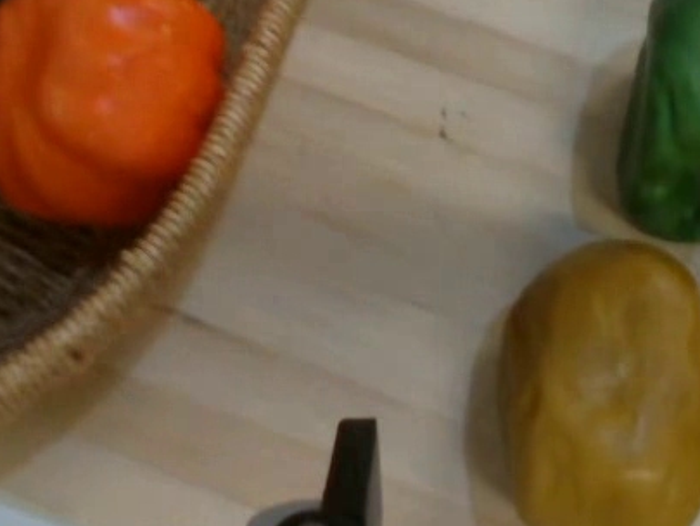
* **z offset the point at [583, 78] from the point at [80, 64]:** 84 mm.
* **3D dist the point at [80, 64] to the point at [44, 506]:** 130 mm.
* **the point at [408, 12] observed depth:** 383 mm.
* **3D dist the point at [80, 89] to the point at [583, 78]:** 179 mm.
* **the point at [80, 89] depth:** 287 mm.
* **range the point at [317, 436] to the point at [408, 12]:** 160 mm.
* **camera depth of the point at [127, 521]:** 315 mm.
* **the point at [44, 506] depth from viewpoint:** 317 mm.
